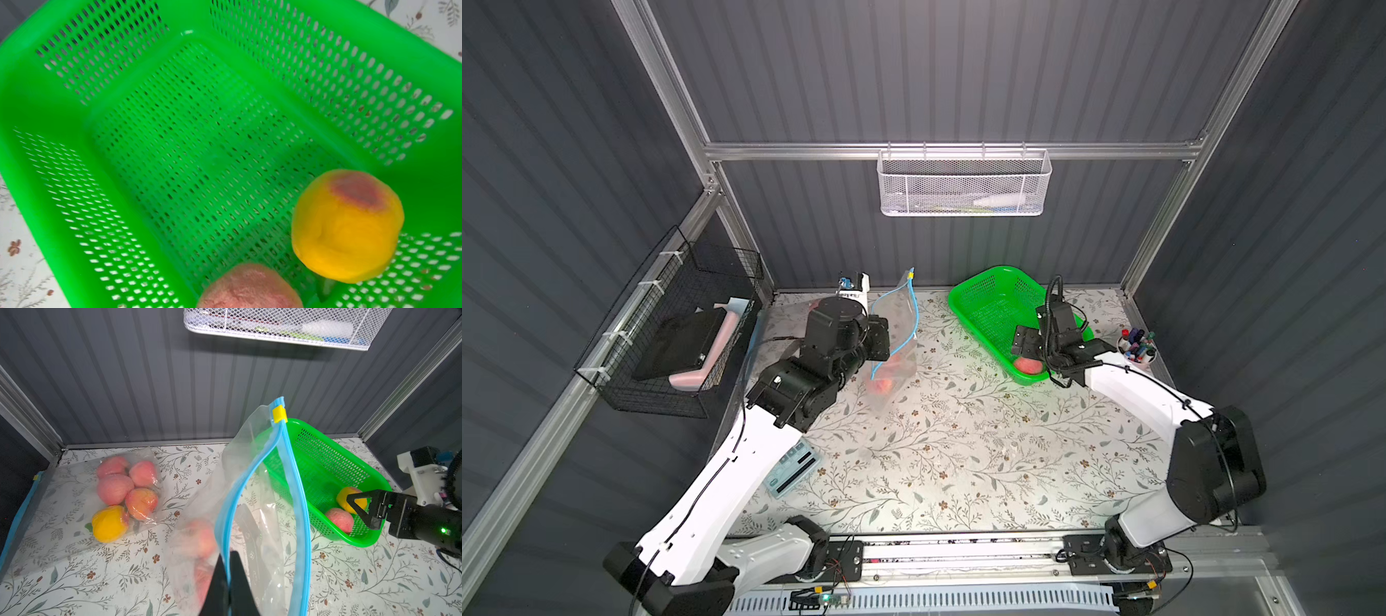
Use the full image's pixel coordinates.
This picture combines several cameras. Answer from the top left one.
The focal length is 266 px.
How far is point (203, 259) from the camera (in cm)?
24.5
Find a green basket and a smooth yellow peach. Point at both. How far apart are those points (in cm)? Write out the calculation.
Green basket: pixel (23, 91), depth ≈ 24.8 cm
Smooth yellow peach: pixel (346, 226), depth ≈ 16.5 cm
Offset across the image ≈ 28.3 cm
Depth offset = 24.8 − 16.5 = 8.3 cm
Straight-line distance = √(offset across the image² + depth offset²) = √(28.3² + 8.3²) = 29.5 cm
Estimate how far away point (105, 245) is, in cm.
19.6
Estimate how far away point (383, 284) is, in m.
0.174
